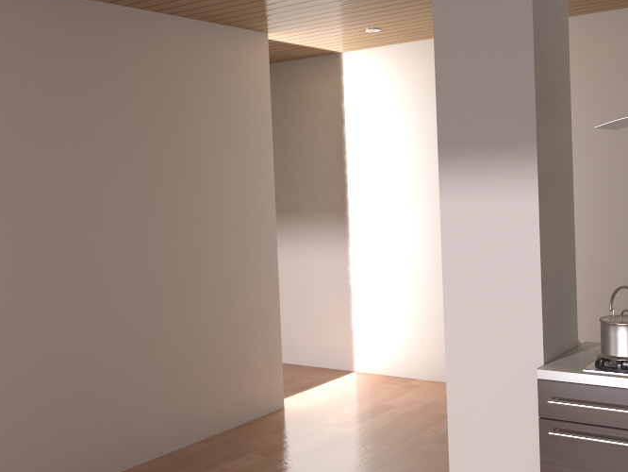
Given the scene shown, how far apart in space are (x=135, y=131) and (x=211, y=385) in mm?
1733

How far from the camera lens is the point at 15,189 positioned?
4.21m

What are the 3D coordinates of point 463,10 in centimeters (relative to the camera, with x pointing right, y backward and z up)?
(58, -325, 87)

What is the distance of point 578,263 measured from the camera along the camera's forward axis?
6038 mm

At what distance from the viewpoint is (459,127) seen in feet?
10.8

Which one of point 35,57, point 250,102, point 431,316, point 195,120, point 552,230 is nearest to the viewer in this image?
point 552,230

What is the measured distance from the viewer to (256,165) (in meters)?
5.83

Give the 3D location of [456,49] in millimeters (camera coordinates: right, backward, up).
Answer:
(555, -3275, 726)

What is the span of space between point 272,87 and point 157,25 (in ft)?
8.17

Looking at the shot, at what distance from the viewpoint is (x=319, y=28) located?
5.87 m

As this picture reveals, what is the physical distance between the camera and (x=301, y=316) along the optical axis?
7.46m

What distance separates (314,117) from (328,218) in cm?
88

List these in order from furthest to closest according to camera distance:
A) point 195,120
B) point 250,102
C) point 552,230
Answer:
point 250,102 > point 195,120 > point 552,230

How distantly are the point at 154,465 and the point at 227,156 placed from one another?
2.03 metres

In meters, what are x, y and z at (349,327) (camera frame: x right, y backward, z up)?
(0.30, -7.18, -0.78)

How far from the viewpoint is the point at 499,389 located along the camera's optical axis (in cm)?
329

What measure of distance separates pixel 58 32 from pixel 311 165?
3.19m

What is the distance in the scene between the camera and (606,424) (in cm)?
299

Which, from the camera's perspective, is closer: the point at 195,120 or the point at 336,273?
the point at 195,120

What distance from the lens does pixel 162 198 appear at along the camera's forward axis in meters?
5.08

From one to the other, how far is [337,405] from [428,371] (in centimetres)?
101

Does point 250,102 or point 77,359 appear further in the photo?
point 250,102
